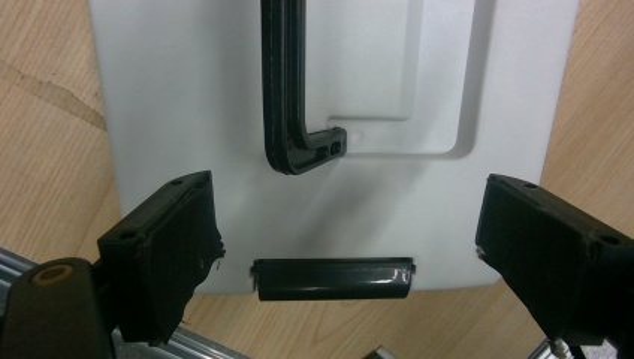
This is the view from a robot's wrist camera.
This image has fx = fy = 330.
Checking: how far is pixel (341, 196) from my camera right now? Roughly is fine. Answer in a sentence. The camera is 5 in from pixel (341, 196).
Hey, which is nearer the camera, the black handle at (289, 96) or pixel (20, 204)? Tell me briefly. Closer: the black handle at (289, 96)
Find the distance between pixel (71, 293) and the camera. Roughly is fine. Tell me briefly. 2 in, roughly.
How far are the black latch at (334, 277) and pixel (437, 68) from each other? Roughly is fine. Answer in a sentence. The distance is about 4 in.
Is the black latch at (334, 277) less than 8 in away from where the picture was taken? Write 1 for yes and 0 for no. 1
Range to pixel (583, 96)? Roughly is fine. Tell me briefly. 6 in from the camera.
Find the depth of pixel (184, 341). Roughly is fine. Tell me briefly. Depth: 7 in.
Tell me: pixel (559, 123) or pixel (437, 68), which is nearer the camera? Answer in a sentence. The closer one is pixel (437, 68).
